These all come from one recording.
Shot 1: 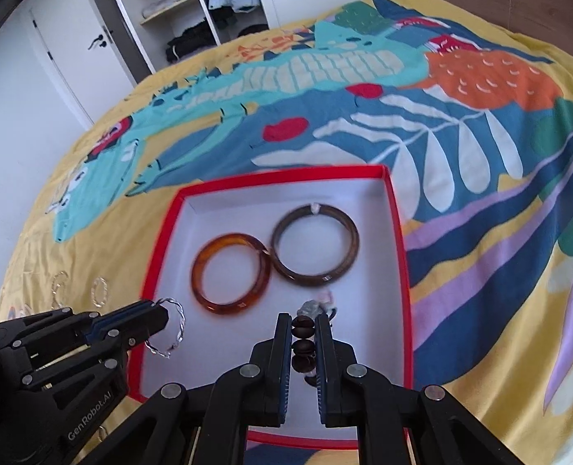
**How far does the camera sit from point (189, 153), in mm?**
around 347 mm

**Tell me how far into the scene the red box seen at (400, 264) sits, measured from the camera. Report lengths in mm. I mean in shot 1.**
around 154 mm

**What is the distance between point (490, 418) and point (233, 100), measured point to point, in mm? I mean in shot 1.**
around 522 mm

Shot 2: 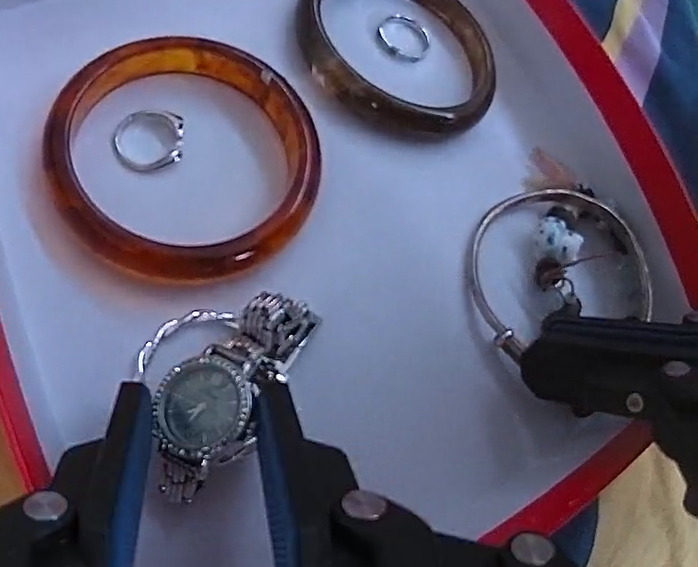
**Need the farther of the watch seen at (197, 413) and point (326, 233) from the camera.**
point (326, 233)

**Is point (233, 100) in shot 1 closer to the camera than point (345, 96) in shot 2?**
no

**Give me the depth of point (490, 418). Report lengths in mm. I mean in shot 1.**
around 91 mm

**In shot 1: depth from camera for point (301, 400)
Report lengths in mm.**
around 149 mm

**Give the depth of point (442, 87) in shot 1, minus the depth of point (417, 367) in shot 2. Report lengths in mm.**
132 mm

